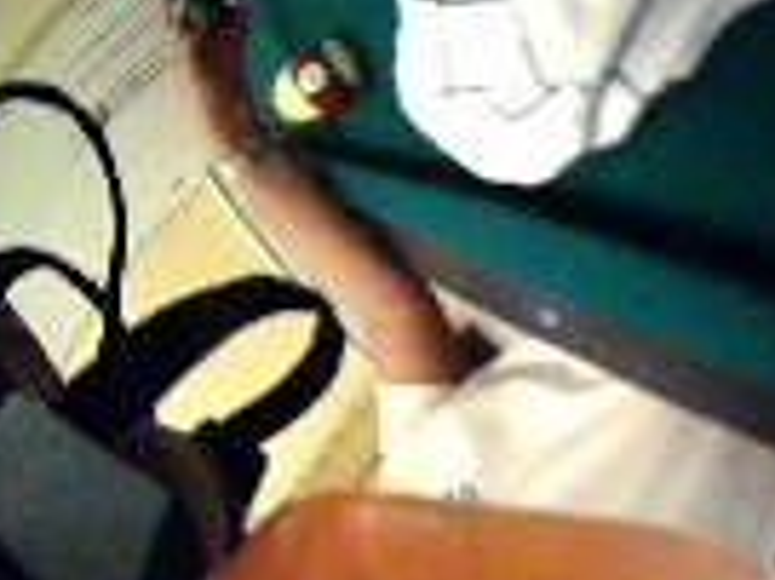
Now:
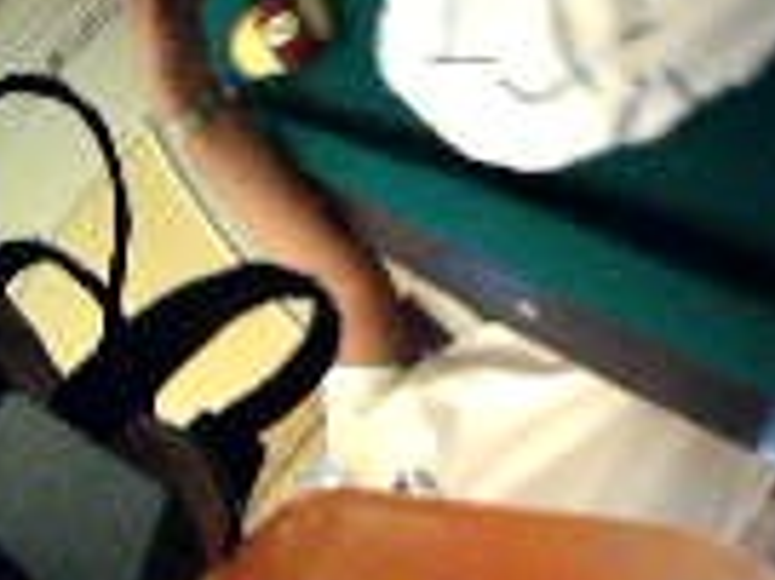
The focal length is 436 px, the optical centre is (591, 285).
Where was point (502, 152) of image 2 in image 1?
[507, 170]
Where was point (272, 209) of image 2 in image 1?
[327, 244]
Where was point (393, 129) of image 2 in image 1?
[425, 162]
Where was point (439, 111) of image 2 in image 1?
[453, 141]
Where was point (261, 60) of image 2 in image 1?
[300, 108]
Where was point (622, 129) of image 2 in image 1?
[591, 134]
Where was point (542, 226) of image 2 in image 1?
[546, 236]
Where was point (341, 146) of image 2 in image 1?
[380, 180]
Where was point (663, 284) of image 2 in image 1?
[655, 280]
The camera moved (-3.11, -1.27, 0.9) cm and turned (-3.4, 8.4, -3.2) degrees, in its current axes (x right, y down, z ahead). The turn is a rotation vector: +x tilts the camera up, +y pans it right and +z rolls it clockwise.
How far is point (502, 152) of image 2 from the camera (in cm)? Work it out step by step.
In image 1: (507, 170)
Lens distortion: small
Without the rotation = (507, 170) rotated by (3.4, -8.4, 3.2) degrees = (444, 130)
Disparity in x = 444 - 502 = -58 px
Pixels from centre = 444 - 591 = -147 px
Depth = (focal length × move right - pixels from centre × move ahead) / disparity = (436 × (-3.11) - (-147) × 0.9) / (-58) = (-1355.96 - (-132.3)) / (-58) = -1223.66 / (-58) = 21.1 cm
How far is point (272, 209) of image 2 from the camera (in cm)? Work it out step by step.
In image 1: (327, 244)
Lens distortion: too large to triangulate
Depth by eye ≈ 37.2 cm
